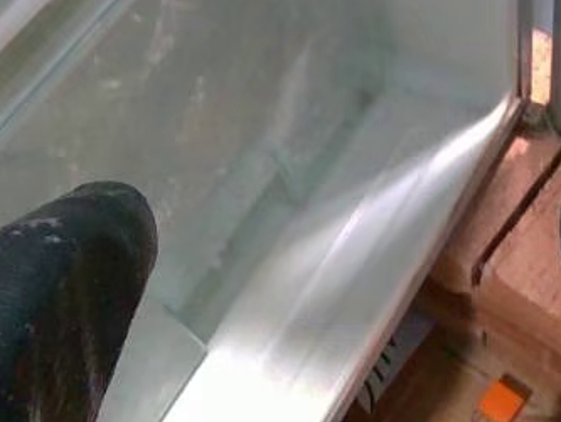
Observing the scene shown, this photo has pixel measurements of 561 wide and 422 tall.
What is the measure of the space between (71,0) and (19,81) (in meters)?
0.035

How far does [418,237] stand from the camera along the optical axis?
0.406 meters

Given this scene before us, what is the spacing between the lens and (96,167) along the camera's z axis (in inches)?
11.87

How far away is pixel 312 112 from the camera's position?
0.422 metres

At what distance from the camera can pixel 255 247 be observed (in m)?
0.420

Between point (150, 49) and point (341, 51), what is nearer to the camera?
point (150, 49)

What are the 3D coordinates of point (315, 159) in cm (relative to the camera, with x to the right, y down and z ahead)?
(2.3, -3.3, 44.1)

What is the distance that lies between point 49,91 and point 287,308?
0.202 metres

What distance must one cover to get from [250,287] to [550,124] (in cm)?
22.9

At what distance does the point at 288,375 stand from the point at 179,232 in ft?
0.331

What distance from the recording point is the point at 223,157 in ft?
1.224

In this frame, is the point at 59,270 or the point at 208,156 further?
the point at 208,156

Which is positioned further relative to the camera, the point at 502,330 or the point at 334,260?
the point at 502,330

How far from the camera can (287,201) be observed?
1.409ft

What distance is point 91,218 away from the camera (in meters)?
0.083

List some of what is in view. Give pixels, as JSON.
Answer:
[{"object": "glass-fronted bottom drawer", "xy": [191, 115]}]

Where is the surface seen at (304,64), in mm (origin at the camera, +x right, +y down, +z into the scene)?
(14, -84, 395)

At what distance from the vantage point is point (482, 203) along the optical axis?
0.464 meters
